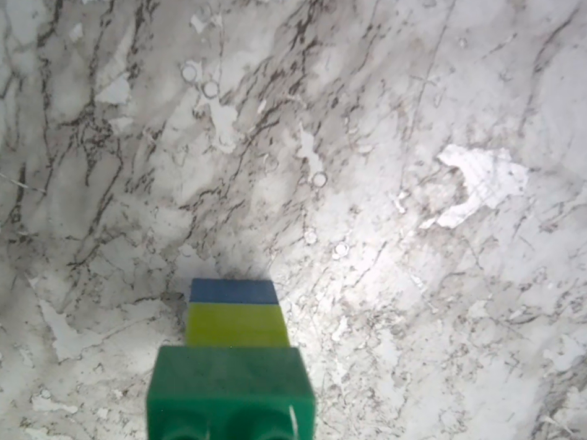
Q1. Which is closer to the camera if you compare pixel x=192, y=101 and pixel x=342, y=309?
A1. That's pixel x=192, y=101.

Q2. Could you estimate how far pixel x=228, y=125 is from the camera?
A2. I'd estimate 140 millimeters.

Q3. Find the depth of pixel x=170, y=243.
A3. 146 millimeters, roughly.

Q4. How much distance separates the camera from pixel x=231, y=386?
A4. About 70 millimeters from the camera.

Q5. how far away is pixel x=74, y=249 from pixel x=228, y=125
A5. approx 69 millimeters

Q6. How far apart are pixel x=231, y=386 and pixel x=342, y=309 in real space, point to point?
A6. Estimated: 102 millimeters.

